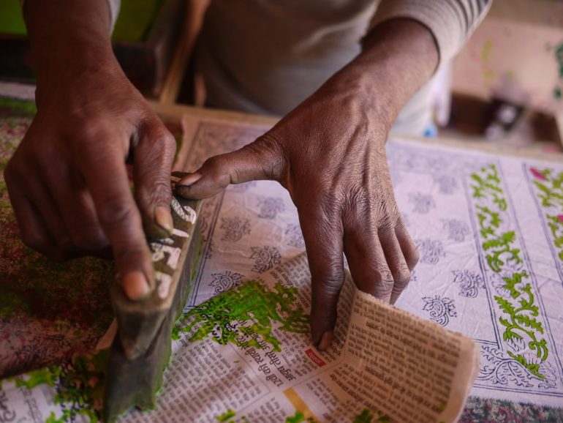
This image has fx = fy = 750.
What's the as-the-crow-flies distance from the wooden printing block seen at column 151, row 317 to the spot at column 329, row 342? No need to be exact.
That's roughly 0.13 metres.
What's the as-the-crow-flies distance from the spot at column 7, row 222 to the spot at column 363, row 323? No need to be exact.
That's roughly 0.27 metres.
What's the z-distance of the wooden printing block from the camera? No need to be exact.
It's 0.42 metres away.
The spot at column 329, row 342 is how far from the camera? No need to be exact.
Approximately 0.49 metres.
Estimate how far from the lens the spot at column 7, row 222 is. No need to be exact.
It's 0.54 metres away.
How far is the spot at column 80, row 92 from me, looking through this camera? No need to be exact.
0.47 metres or so.
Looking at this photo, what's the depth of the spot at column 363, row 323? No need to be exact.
About 0.47 metres.
